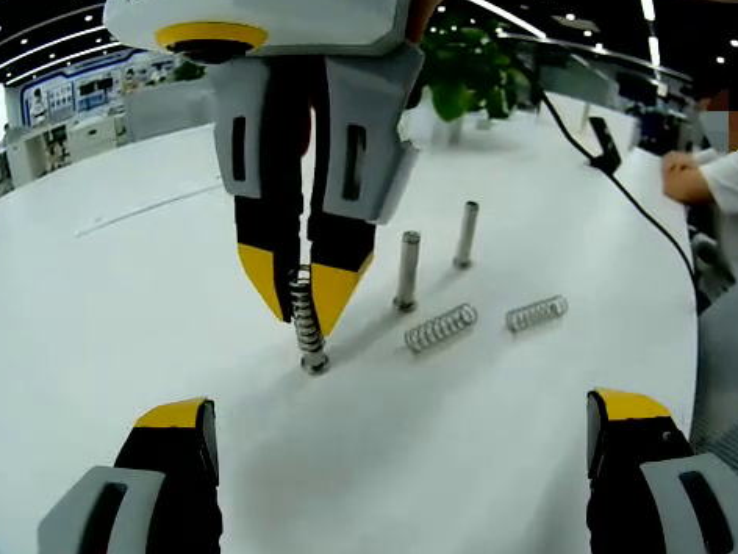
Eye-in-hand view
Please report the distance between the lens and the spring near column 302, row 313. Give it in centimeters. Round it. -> about 16 centimeters
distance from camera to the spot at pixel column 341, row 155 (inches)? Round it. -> about 4 inches
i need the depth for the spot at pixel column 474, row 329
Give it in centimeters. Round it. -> about 22 centimeters
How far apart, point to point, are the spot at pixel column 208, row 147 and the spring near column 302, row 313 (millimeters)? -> about 634 millimeters
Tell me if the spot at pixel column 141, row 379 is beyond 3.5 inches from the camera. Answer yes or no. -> yes
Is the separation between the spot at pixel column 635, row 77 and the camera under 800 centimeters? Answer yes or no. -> yes
